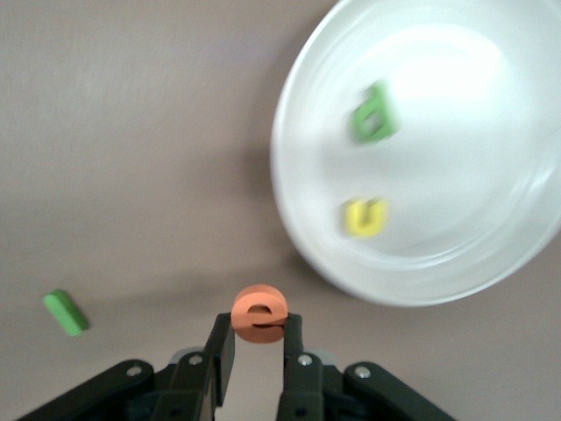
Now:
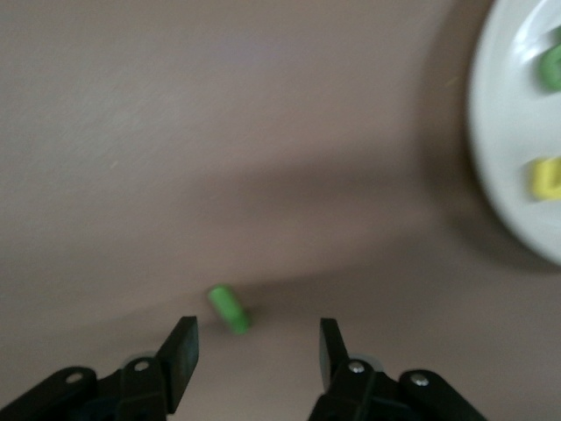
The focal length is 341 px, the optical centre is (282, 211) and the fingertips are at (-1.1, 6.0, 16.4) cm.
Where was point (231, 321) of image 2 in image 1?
[66, 324]
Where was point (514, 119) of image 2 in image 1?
[330, 164]
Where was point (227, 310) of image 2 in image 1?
[62, 313]
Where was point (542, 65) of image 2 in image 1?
[355, 118]
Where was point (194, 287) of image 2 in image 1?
[30, 290]
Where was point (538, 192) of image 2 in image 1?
[350, 229]
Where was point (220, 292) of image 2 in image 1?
[52, 298]
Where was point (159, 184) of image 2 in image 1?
out of view
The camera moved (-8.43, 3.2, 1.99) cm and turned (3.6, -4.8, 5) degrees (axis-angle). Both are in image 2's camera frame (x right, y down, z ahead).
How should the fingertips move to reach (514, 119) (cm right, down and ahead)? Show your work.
Match in image 1: (330, 164)
Lens distortion: small
Corrected for the turn = (330, 164) rotated by (-3.6, 4.8, -5) degrees = (356, 180)
Shift in x = 356 − 514 = -158 px
Pixels from centre = 356 − 282 = 74 px
Depth = (focal length × move right − pixels from centre × move ahead) / shift = (341 × (-8.43) − 74 × 1.99) / (-158) = (-2874.63 − 147.26) / (-158) = -3021.89 / (-158) = 19.1 cm
Right of the camera ≈ 13.2 cm
Down from the camera ≈ -5.2 cm
Offset = (right, down, depth) − fingertips = (13.2, -5.2, 19.1) − (-1.1, 6.0, 16.4) = (14.3, -11.2, 2.7) cm
Between the fingers? no
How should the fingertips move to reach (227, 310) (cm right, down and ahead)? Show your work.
Match in image 1: (62, 313)
Lens distortion: small
Corrected for the turn = (62, 313) rotated by (-3.6, 4.8, -5) degrees = (106, 349)
Shift in x = 106 − 227 = -121 px
Pixels from centre = 106 − 282 = -176 px
Depth = (focal length × move right − pixels from centre × move ahead) / shift = (341 × (-8.43) − (-176) × 1.99) / (-121) = (-2874.63 − (-350.24)) / (-121) = -2524.39 / (-121) = 20.9 cm
Right of the camera = (x − centre x) × depth / focal length = (227 − 282) × 20.9 / 341 = -3.4 cm
Down from the camera = (y − centre y) × depth / focal length = (310 − 211) × 20.9 / 341 = 6.1 cm
Offset = (right, down, depth) − fingertips = (-3.4, 6.1, 20.9) − (-1.1, 6.0, 16.4) = (-2.3, 0.1, 4.5) cm
Between the fingers? no
